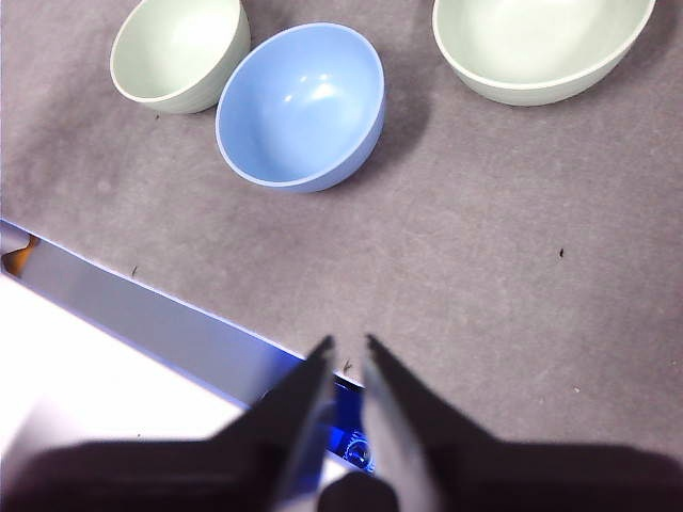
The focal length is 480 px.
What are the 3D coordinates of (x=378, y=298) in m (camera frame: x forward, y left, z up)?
(0.346, -0.020, -0.032)

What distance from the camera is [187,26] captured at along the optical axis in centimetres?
46.6

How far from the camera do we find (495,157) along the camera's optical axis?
34.8 cm

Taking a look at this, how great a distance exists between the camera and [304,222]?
1.266ft

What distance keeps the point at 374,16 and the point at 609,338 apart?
1.060 feet

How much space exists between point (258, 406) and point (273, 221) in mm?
314

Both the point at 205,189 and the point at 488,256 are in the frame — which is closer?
the point at 488,256

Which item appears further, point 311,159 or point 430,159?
point 311,159

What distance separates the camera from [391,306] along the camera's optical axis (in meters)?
0.34

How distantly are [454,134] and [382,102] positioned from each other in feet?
0.21

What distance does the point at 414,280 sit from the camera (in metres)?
0.34

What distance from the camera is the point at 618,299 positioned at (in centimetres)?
29.4

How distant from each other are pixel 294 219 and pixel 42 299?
266mm

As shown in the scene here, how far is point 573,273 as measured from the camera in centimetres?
30.7

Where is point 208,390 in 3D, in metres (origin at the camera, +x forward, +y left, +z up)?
(0.373, 0.109, -0.106)

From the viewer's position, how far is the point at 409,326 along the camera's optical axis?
13.07 inches

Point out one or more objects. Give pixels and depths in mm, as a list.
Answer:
- blue bowl (301,107): 412 mm

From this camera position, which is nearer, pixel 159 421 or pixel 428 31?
pixel 159 421
